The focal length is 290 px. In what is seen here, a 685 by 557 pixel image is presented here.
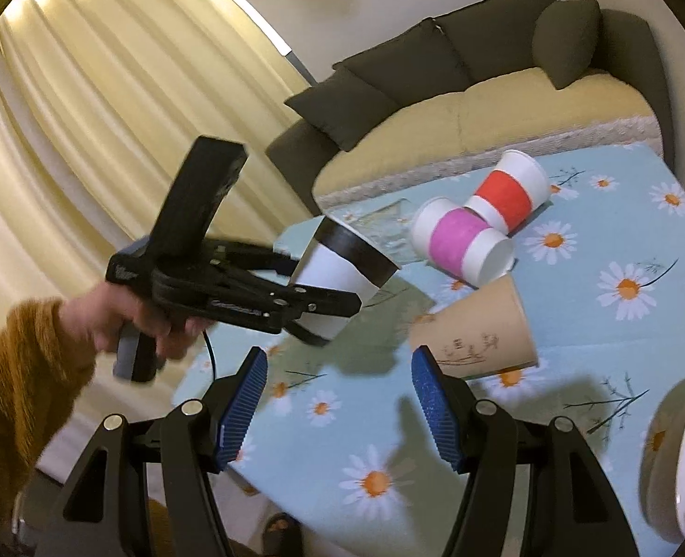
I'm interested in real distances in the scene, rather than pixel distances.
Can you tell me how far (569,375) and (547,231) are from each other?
16.3 centimetres

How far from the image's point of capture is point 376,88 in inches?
40.17

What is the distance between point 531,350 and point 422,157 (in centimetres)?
71.4

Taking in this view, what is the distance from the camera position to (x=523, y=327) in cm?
14.8

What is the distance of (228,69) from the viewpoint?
3.428 feet

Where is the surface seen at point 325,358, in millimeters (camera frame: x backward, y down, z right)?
(-322, 92, -20)

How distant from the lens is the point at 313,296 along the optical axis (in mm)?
184

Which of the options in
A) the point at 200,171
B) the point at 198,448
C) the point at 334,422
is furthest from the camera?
the point at 334,422

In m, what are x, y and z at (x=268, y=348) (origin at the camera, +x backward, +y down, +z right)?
(-0.400, 0.102, -0.108)

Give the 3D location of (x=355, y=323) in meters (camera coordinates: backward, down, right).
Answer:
(-0.334, 0.053, 0.015)

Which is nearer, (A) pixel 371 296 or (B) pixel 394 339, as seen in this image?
(A) pixel 371 296

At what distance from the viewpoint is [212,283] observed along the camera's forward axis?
0.147 metres

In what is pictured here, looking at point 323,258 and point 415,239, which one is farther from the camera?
point 415,239

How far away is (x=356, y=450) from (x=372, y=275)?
15.1 centimetres

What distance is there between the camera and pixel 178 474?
0.047m

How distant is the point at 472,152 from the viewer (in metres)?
0.640

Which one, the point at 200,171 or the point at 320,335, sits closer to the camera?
the point at 200,171

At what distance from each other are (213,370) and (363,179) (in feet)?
2.318

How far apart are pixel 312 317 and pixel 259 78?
150.4 cm

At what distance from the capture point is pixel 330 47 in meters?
1.150

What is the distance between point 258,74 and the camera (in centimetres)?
118.5

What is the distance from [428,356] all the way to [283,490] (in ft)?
0.739

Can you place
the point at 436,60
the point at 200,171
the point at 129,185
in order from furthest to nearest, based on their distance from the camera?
the point at 436,60
the point at 129,185
the point at 200,171
